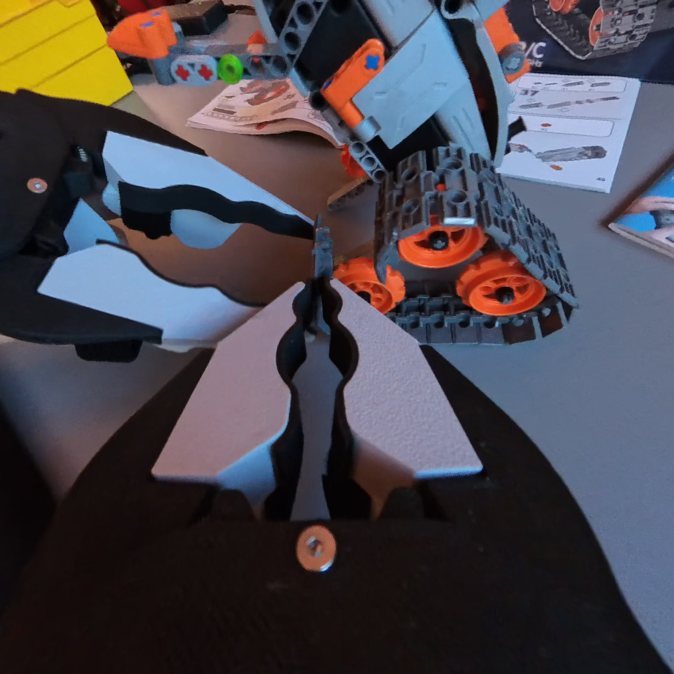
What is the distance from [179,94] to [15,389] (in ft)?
1.168

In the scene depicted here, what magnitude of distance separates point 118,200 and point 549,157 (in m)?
0.256

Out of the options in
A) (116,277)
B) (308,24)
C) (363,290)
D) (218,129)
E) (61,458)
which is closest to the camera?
(308,24)

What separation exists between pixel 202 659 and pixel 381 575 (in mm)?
24

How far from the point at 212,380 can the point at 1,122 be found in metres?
0.127

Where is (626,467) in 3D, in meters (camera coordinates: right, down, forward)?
(0.110, 0.049, 0.140)

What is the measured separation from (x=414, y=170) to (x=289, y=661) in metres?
0.125

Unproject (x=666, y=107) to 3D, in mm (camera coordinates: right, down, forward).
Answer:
(220, -155, 226)

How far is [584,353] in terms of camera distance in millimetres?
162

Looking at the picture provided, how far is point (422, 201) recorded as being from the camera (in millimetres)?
107

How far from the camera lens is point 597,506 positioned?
0.448ft

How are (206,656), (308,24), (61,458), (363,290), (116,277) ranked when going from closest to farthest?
(206,656)
(308,24)
(116,277)
(363,290)
(61,458)

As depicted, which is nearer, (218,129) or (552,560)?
(552,560)

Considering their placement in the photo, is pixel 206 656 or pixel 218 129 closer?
pixel 206 656

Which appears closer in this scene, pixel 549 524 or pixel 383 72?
pixel 549 524

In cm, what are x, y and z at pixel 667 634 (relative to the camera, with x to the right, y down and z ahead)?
(10.3, 9.2, 11.9)

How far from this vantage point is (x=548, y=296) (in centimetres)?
14.4

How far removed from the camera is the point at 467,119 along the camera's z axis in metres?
0.120

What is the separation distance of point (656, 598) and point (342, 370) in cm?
12.7

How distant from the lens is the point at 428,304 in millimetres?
164

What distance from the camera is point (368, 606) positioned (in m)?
0.048

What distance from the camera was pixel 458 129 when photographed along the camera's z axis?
4.81 inches

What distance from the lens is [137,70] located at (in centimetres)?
41.8
